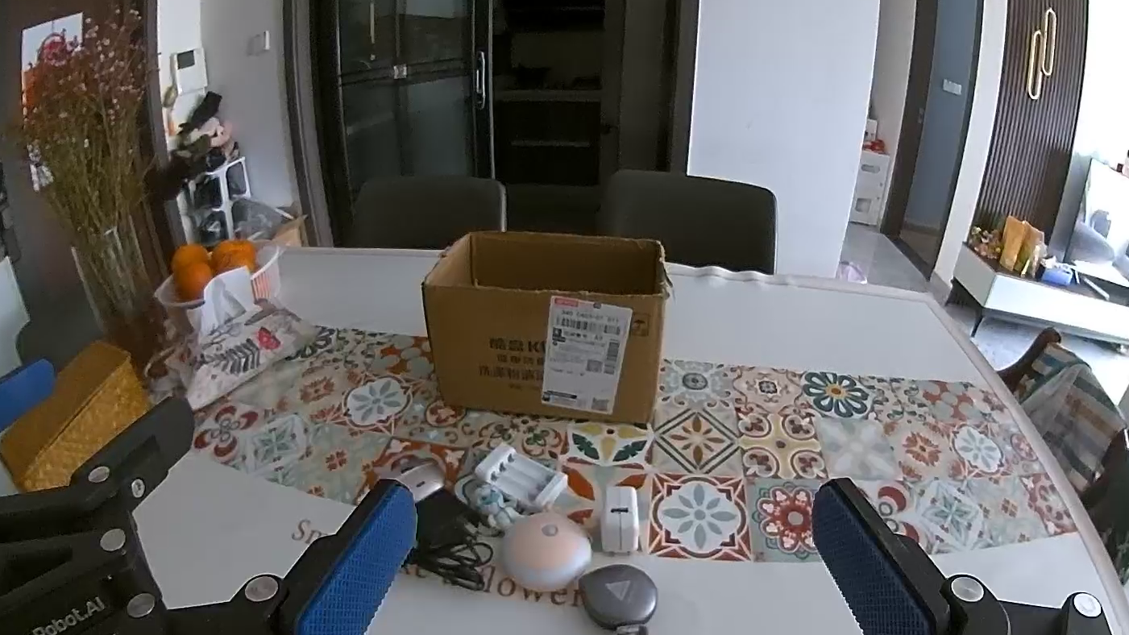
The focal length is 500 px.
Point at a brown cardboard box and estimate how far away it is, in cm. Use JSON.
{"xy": [491, 295], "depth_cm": 44.4}
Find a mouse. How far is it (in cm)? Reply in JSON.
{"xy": [545, 549], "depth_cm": 35.5}
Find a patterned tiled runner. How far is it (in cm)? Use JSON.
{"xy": [728, 462], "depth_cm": 48.3}
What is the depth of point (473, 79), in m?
1.558
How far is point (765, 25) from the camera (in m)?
1.286
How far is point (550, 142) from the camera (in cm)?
340.0
